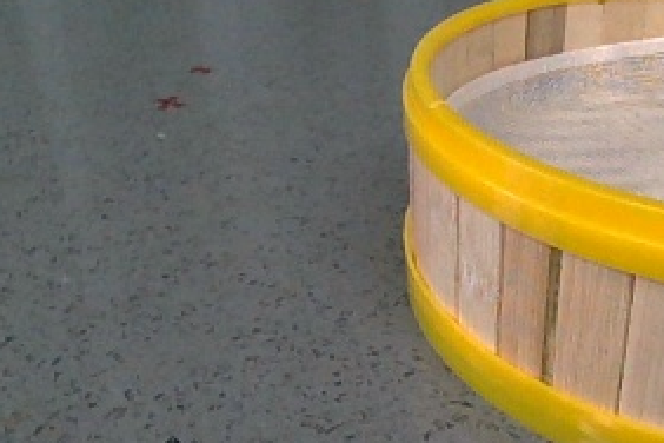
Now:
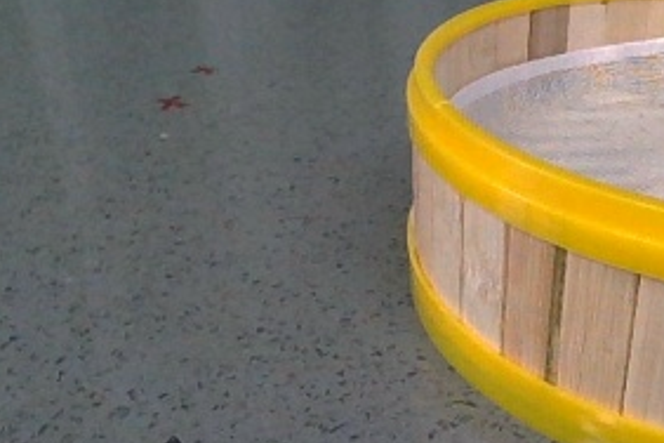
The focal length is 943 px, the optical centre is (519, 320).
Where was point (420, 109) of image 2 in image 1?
[416, 109]
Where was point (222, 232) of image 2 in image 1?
[219, 232]
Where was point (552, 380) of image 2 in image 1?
[548, 380]
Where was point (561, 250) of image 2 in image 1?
[556, 251]
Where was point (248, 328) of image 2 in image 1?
[244, 328]
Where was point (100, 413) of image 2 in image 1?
[95, 414]
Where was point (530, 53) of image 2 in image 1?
[527, 52]
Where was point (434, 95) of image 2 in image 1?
[430, 95]
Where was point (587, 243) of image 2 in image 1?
[582, 244]
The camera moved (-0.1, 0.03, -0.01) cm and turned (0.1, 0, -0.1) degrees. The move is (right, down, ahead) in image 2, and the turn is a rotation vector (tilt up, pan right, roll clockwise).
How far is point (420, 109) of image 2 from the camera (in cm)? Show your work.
Match in image 1: (416, 109)
Lens distortion: small
Corrected for the turn = (416, 109) rotated by (-0.1, 0, 0.1) degrees = (416, 111)
Parallax in x = 416 - 420 = -4 px, too small to triangulate
Depth ~ 23.5 cm
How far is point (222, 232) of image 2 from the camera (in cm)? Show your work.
Match in image 1: (219, 232)
Lens distortion: small
Corrected for the turn = (219, 232) rotated by (-0.1, 0, 0.1) degrees = (219, 233)
Parallax in x = 219 - 222 = -3 px, too small to triangulate
Depth ~ 30.9 cm
